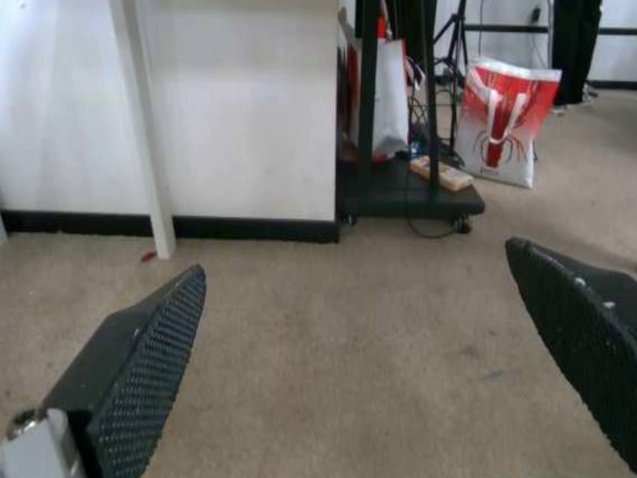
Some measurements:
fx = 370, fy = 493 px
* **the spot at pixel 19,392 ↔ the black cart near 405,182 distance (centimetres):** 94
* **distance from camera to the spot at pixel 542,30 (centimetres):** 238
* **deeper object, the black cart near 405,182 vs the spot at pixel 411,420:** black cart near 405,182
* **measured depth of the spot at pixel 613,57 (centimetres):** 264
* **depth diff the spot at pixel 459,125 - the spot at pixel 406,399 (centimetres):** 71
